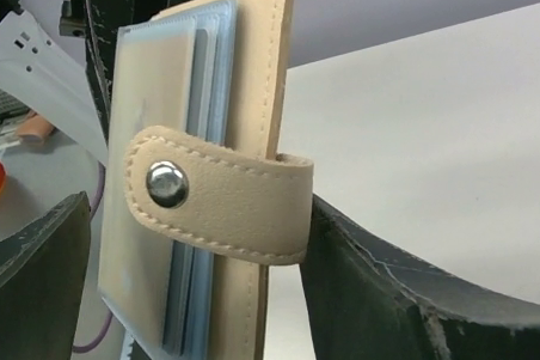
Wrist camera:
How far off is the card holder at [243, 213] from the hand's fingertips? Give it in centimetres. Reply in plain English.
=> I'd put it at 4.1 cm.
